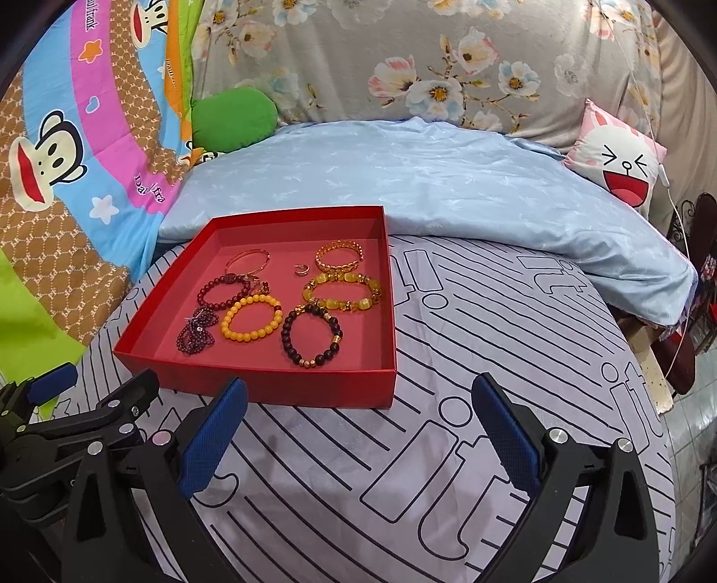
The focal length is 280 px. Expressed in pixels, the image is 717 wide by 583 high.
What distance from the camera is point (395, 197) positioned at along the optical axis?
38.8 cm

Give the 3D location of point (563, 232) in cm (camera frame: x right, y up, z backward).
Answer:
(30.7, 10.5, -32.6)

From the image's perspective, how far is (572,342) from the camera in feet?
0.71

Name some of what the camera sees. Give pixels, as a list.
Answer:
- grey floral fabric (448, 58)
- pink-and-white laughing-face cushion (621, 164)

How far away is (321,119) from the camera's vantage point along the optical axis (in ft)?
3.00

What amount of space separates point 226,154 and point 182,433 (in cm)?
94.4

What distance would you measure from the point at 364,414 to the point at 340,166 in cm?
47.8

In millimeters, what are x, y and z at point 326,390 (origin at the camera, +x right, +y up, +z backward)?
(-21, -57, -171)

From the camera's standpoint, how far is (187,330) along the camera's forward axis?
9.39 inches

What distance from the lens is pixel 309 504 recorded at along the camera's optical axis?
0.14 metres

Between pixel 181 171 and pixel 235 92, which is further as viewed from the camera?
pixel 235 92

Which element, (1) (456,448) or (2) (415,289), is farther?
(2) (415,289)

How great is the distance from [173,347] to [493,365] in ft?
0.99

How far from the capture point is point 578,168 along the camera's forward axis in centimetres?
64.9

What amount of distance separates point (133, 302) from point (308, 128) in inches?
33.93

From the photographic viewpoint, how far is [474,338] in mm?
232

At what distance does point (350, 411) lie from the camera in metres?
0.19
